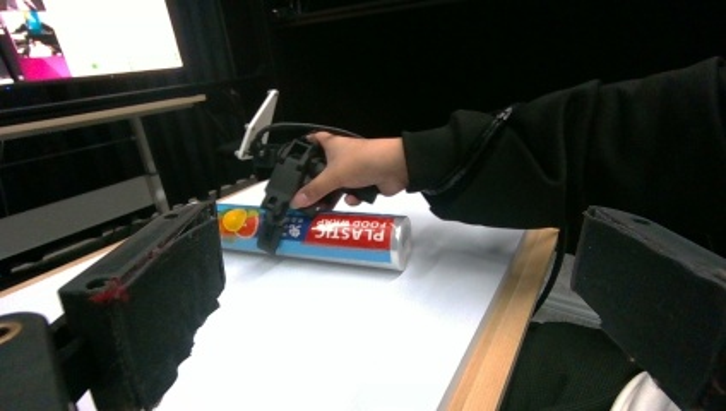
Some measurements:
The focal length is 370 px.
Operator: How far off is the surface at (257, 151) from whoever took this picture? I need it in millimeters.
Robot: around 428 mm
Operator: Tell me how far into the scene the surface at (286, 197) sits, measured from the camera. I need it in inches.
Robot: around 15.9 in
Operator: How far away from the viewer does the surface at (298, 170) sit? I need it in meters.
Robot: around 0.407 m
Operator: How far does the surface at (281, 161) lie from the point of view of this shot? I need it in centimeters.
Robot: around 40.9 cm
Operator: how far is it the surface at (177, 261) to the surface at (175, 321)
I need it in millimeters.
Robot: around 12 mm
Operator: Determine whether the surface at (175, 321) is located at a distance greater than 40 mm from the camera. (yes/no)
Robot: yes
